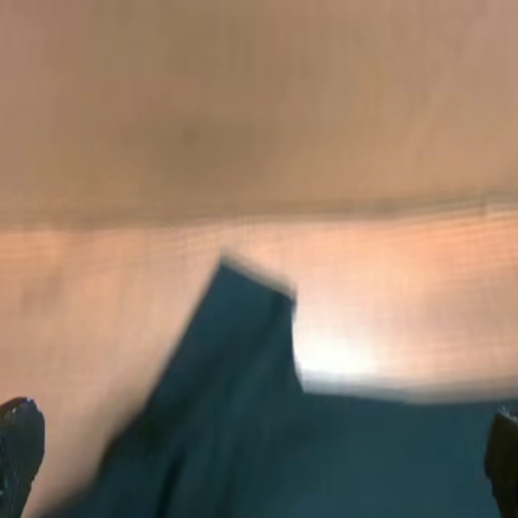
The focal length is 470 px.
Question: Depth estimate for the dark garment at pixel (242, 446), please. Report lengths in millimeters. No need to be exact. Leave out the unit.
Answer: 373

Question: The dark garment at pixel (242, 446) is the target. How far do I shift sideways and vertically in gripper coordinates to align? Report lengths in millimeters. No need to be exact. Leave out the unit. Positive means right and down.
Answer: [-20, 226]

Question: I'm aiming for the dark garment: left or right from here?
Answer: left

